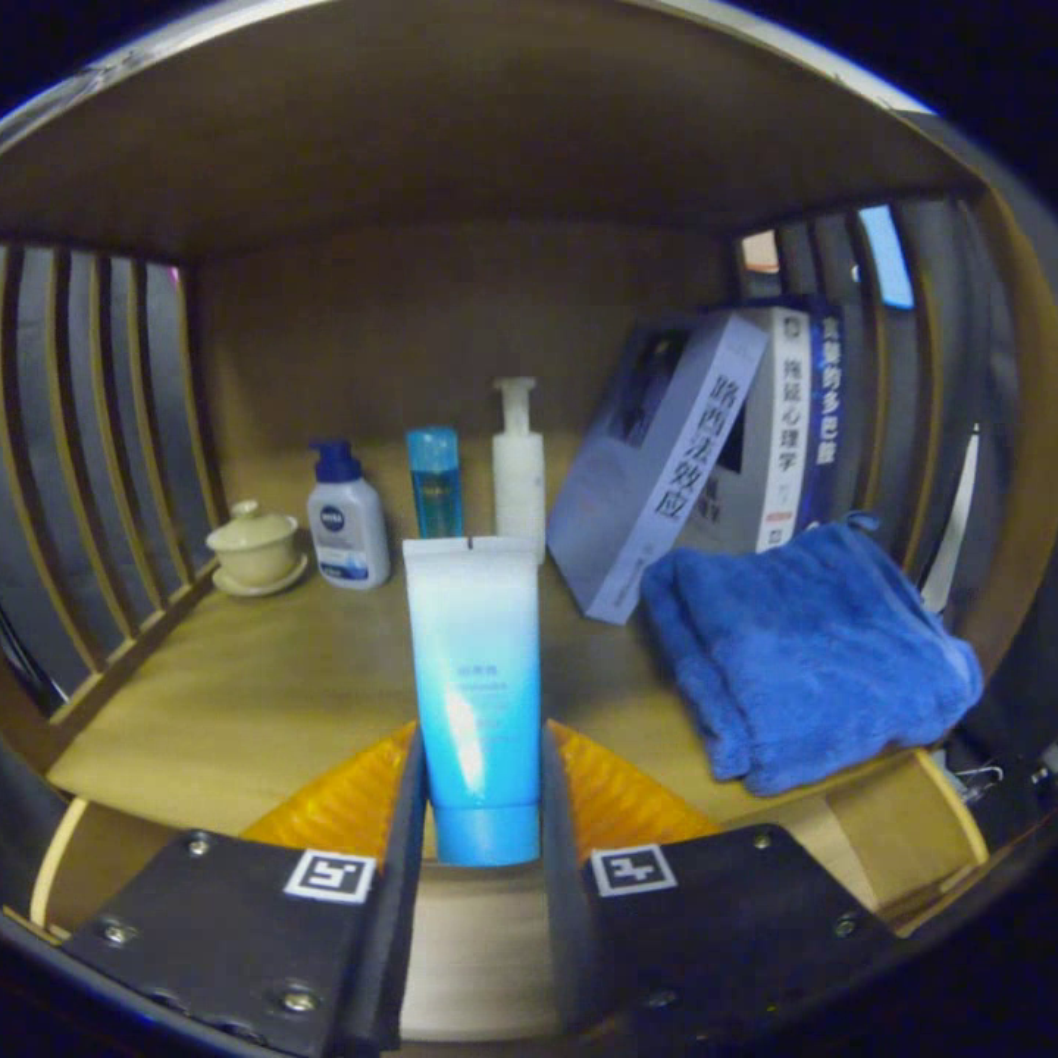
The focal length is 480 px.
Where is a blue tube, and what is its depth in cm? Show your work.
Position in the image: (469, 575)
Opposite edges: (417, 703), (539, 700)
Size in the image = √((539 - 417)² + (703 - 700)²) = 122 px
Physical size ≈ 3.4 cm
Depth = focal length × physical size / size in the image = 480 × 3.4 / 122 = 13.4 cm
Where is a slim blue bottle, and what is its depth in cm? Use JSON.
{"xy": [431, 443], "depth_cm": 35.3}
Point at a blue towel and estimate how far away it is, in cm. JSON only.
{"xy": [829, 673], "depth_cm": 17.2}
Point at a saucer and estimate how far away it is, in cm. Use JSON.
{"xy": [221, 578], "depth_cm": 38.0}
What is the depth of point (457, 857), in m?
0.103
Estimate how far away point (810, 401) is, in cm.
25.9
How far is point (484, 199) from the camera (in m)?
0.290
